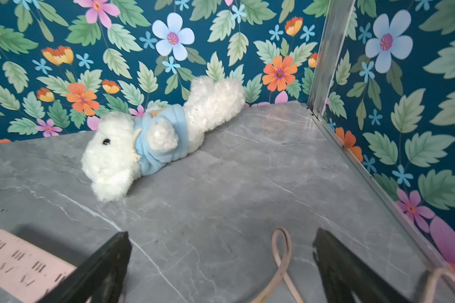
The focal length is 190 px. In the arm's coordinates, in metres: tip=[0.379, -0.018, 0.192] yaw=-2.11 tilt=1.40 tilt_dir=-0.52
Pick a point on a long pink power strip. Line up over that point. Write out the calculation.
Long pink power strip: at (14, 263)
Going straight down, the gripper lands: below the picture
Error right in the picture: about -0.285 m
Error up in the picture: about 0.059 m
Picture right, in the arm's axes = (cos(yaw), sin(yaw)) = (cos(-2.11), sin(-2.11)) = (-0.513, -0.858)
Picture up, in the arm's axes = (-sin(yaw), cos(yaw)) = (0.858, -0.513)
Move = error right * picture right + error up * picture up = -0.285 * (-0.513, -0.858) + 0.059 * (0.858, -0.513) = (0.197, 0.214) m
New position = tip + move = (0.379, -0.018) + (0.197, 0.214) = (0.576, 0.196) m
Length of the move = sqrt(0.197^2 + 0.214^2) = 0.291 m
Lined up to begin with (within 0.02 m)? 0.291 >= 0.02, so no
